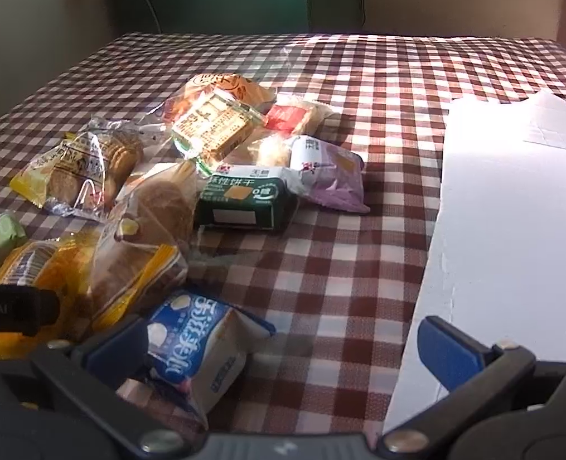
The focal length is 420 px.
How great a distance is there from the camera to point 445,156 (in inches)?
13.04

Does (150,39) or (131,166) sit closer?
(131,166)

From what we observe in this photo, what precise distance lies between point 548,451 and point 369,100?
1.368 ft

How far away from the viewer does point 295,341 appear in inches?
8.17

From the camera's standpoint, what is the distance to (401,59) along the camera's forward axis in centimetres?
50.6

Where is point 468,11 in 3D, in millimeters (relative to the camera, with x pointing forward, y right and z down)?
(1401, 752, -883)

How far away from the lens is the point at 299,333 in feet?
0.693

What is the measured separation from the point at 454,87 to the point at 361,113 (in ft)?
0.439

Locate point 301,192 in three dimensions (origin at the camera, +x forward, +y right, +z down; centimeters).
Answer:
(27.5, 1.2, -2.5)

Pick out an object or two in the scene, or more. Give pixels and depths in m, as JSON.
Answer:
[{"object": "white cardboard tray", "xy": [538, 255], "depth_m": 0.233}, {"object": "blue packet", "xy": [198, 347], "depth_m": 0.176}]

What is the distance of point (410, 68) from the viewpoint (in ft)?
1.571

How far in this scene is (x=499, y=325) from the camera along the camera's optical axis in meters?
0.201

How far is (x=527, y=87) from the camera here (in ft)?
1.453

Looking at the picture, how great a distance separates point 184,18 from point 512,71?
83.9 cm

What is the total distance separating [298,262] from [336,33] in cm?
109.6

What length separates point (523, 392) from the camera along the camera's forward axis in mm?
77

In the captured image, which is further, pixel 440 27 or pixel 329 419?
pixel 440 27
